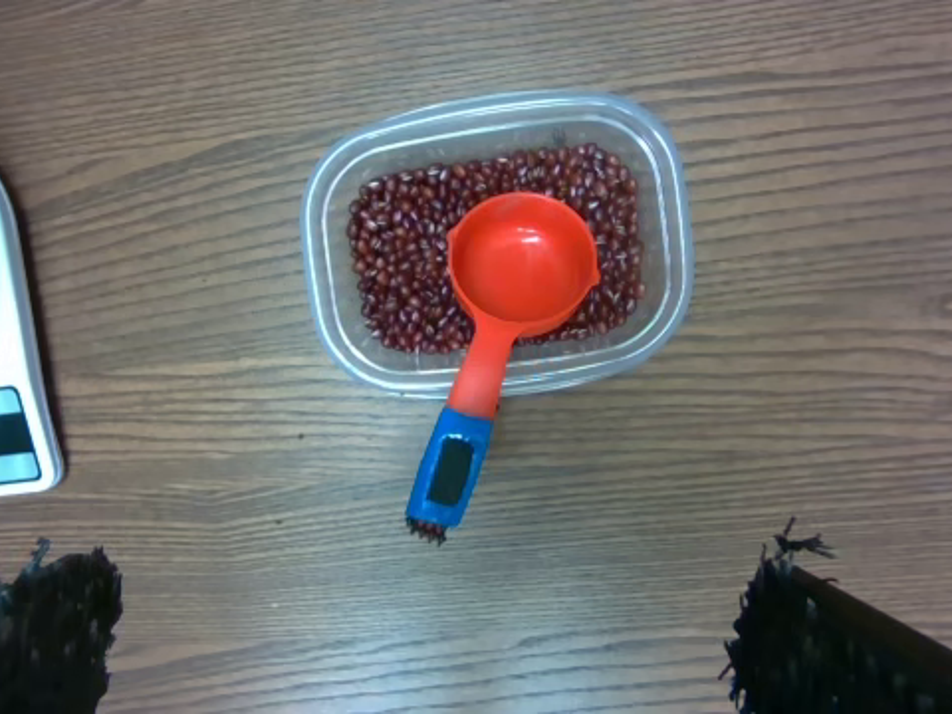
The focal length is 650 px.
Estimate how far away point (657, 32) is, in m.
0.322
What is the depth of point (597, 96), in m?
0.256
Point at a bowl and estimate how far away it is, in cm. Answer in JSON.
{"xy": [478, 127], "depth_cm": 27.0}
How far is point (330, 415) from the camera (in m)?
0.355
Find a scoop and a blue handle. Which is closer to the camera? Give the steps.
Scoop: at (524, 248), depth ≈ 28.6 cm
Blue handle: at (449, 473), depth ≈ 25.6 cm
Depths: 25.6 < 28.6
Closer: blue handle
